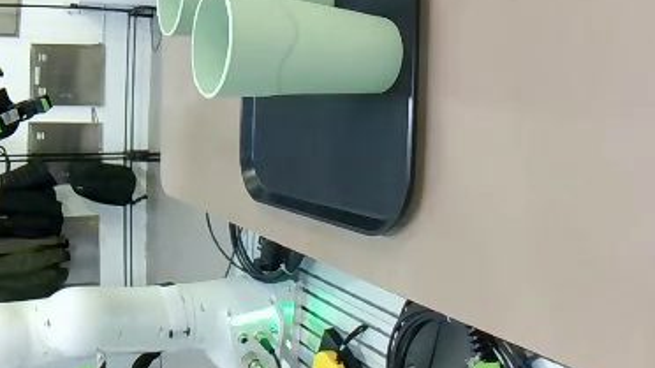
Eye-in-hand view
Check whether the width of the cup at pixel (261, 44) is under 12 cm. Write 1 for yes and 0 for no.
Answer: 1
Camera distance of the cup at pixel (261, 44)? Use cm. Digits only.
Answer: 44.8
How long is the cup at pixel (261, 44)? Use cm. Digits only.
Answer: 17.1
